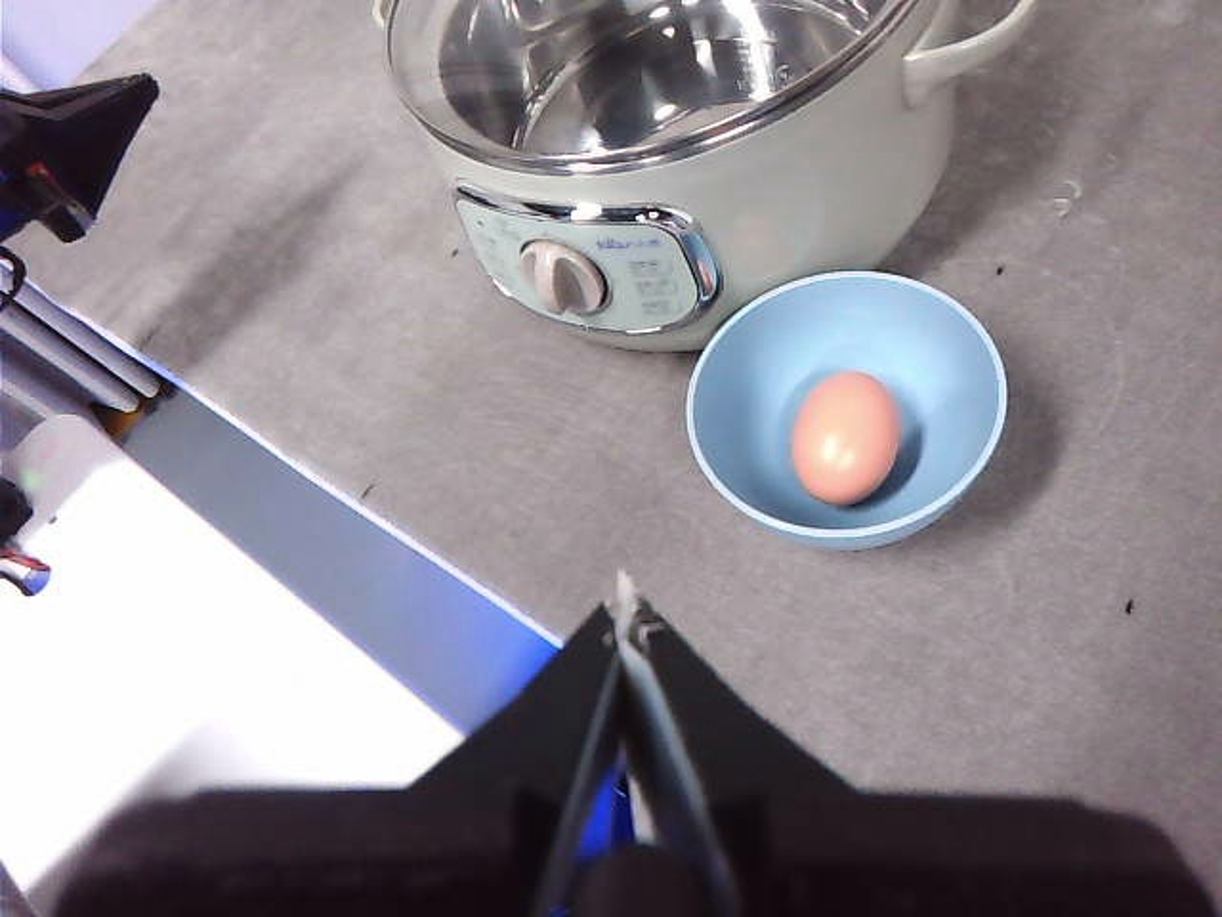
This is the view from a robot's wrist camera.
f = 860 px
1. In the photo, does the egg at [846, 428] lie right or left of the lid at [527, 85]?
right
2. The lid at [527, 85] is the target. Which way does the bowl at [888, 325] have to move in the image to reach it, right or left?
left
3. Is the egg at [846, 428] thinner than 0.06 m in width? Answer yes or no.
yes
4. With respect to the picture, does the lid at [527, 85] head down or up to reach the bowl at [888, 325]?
down
